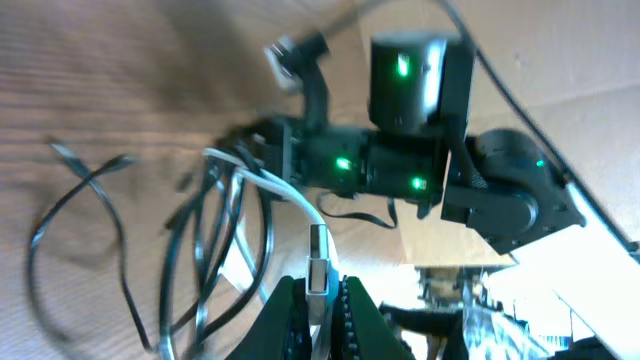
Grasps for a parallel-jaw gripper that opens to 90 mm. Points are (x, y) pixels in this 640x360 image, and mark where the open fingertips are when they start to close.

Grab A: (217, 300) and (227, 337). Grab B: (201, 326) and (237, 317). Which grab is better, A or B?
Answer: A

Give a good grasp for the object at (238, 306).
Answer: [[219, 293], [236, 333]]

